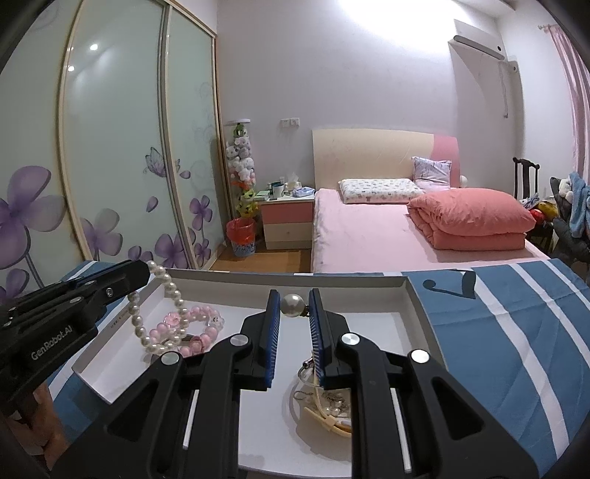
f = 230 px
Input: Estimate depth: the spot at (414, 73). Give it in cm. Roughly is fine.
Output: 154 centimetres.
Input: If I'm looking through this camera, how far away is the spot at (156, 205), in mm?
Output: 1210 millimetres.
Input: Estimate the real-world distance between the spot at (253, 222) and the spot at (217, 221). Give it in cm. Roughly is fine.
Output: 35 centimetres.
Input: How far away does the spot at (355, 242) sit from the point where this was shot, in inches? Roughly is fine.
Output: 43 inches.
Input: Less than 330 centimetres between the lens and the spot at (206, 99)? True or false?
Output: True.
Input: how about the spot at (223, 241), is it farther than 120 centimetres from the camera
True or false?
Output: True.
